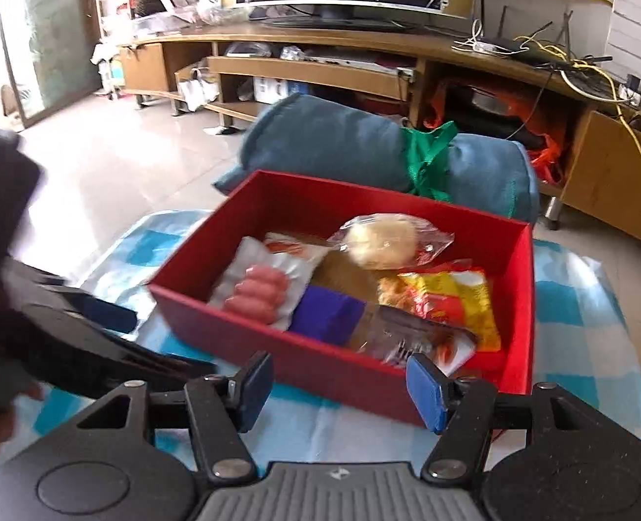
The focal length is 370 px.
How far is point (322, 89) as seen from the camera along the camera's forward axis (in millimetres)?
1027

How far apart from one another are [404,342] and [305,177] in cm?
20.3

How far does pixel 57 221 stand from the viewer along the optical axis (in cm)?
96.6

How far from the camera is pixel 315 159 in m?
0.39

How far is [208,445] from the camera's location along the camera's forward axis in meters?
0.06

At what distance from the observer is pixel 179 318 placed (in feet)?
0.89

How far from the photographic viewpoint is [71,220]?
958 mm

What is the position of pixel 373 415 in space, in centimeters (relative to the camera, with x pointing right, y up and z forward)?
(3.8, -11.3, 24.9)

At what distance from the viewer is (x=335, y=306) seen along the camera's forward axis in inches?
11.48

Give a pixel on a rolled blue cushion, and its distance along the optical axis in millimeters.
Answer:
(336,145), 397 millimeters

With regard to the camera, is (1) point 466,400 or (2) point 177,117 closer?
(1) point 466,400

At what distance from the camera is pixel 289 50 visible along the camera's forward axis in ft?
2.96

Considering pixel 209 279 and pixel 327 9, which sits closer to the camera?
pixel 209 279

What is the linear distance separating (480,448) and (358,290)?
28.1cm

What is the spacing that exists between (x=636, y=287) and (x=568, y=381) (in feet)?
2.42

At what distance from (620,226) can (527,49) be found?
1.547ft

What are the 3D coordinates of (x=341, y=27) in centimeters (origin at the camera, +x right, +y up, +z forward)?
(5.4, 68.2, 91.3)

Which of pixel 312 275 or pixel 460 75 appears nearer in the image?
pixel 312 275

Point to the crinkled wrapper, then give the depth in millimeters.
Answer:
[415,332], 237 millimeters

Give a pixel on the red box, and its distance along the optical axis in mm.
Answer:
(287, 366), 250 mm
